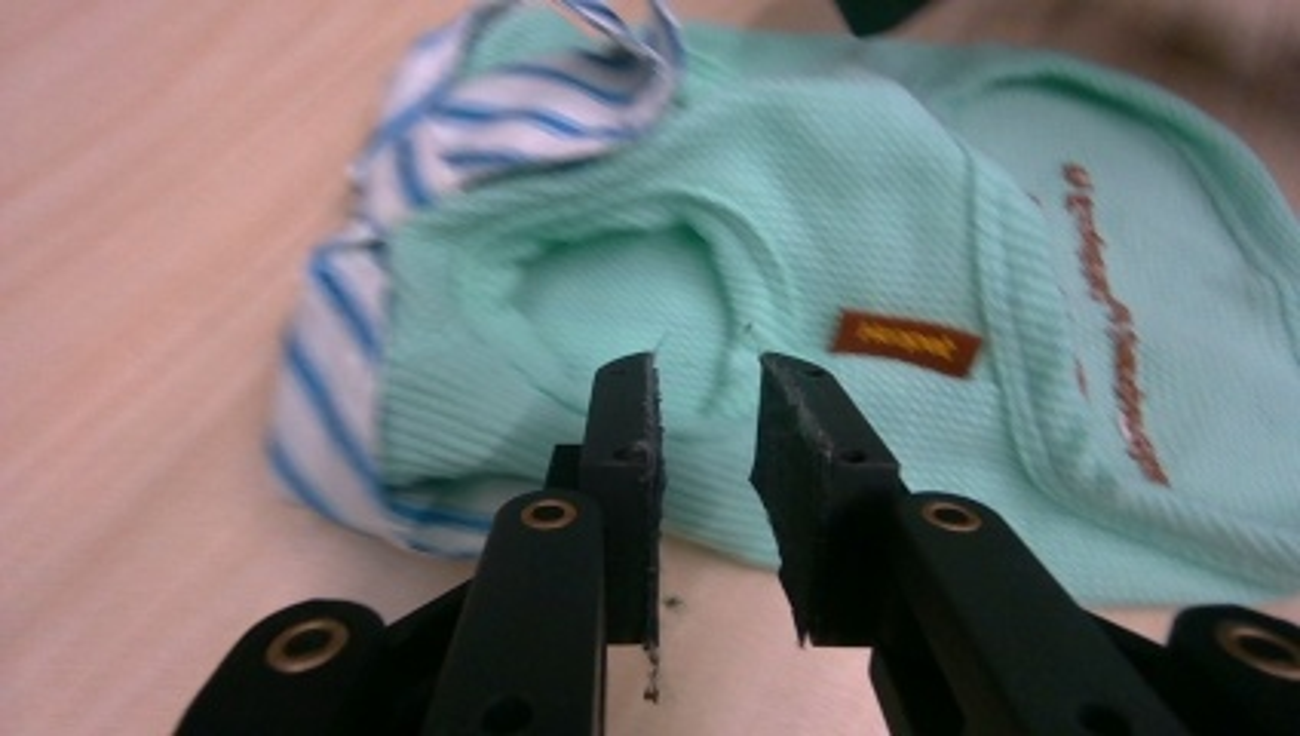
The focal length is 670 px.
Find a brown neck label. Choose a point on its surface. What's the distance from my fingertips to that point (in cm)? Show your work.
Where the fingertips would meet: at (706, 412), depth ~ 11.4 cm
Brown neck label: at (915, 341), depth ~ 13.9 cm
Ahead = object depth - fingertip depth = 13.9 - 11.4 = 2.5 cm
Right of the fingertips ~ 4.6 cm
Down from the fingertips ~ -1.3 cm
Total distance = sqrt(ahead**2 + right**2 + down**2) = sqrt(2.5**2 + 4.6**2 + (-1.3)**2) = 5.4 cm
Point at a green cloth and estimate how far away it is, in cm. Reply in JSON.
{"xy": [820, 197], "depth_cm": 14.1}
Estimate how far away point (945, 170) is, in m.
0.129
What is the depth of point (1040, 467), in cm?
14.1
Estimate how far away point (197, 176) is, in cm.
16.2
